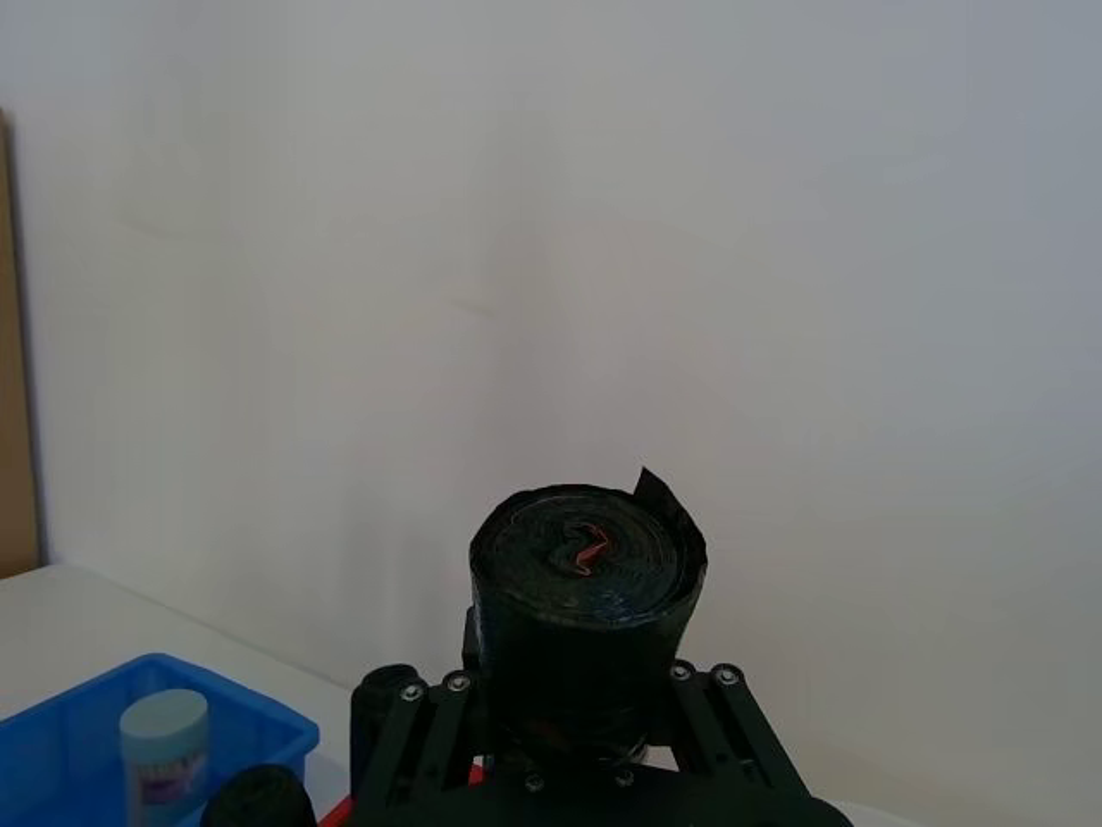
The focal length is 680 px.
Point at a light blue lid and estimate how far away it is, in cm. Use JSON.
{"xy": [162, 727], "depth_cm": 41.5}
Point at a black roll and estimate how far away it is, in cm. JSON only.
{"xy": [588, 572], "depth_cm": 11.6}
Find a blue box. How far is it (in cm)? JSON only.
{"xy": [59, 748], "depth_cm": 45.2}
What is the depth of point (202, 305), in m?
0.614
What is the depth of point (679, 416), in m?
0.424
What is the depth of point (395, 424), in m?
0.532
